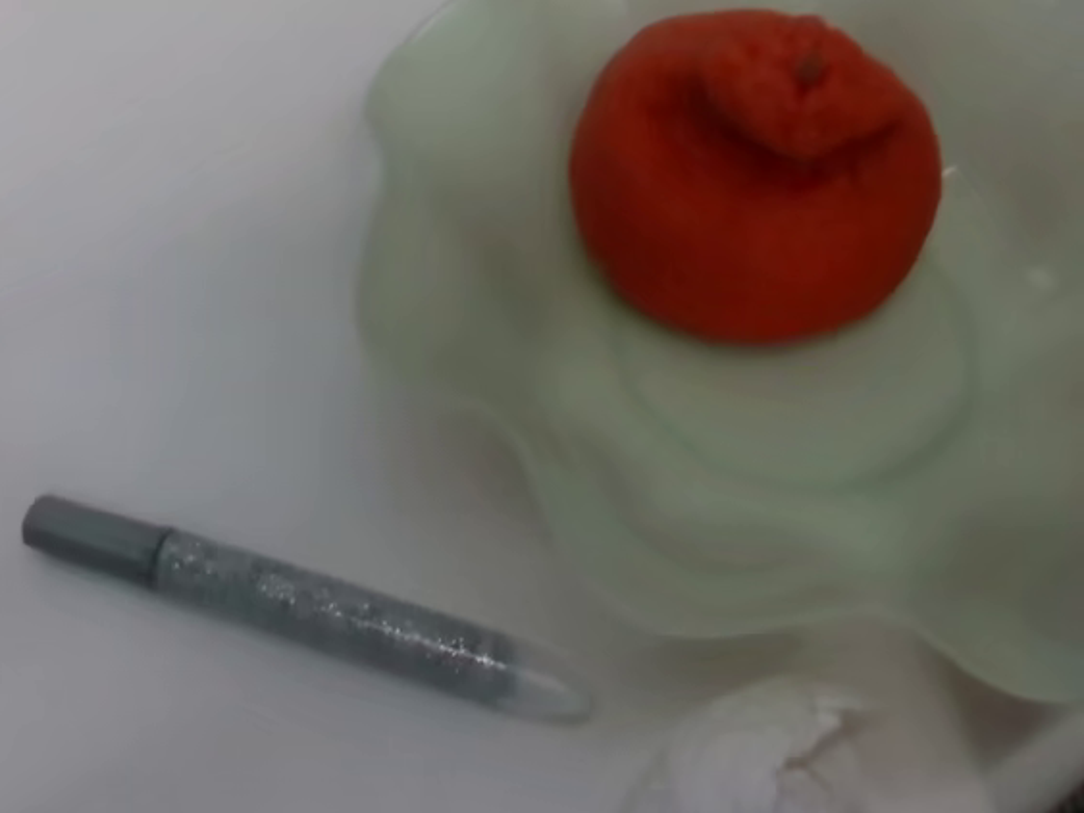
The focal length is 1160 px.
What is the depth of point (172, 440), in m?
0.281
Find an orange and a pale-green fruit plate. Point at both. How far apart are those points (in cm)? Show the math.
Orange: pixel (751, 176), depth ≈ 26.0 cm
Pale-green fruit plate: pixel (488, 274), depth ≈ 28.2 cm
Difference across the image ≈ 6.2 cm
Depth difference = 28.2 − 26.0 = 2.2 cm
Total distance = √(difference across the image² + depth difference²) = √(6.2² + 2.2²) = 6.6 cm
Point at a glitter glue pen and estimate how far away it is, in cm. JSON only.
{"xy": [297, 602], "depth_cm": 24.6}
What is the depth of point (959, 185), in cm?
31.1
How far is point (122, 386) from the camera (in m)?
0.290
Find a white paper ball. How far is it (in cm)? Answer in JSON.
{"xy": [759, 760], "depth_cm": 23.8}
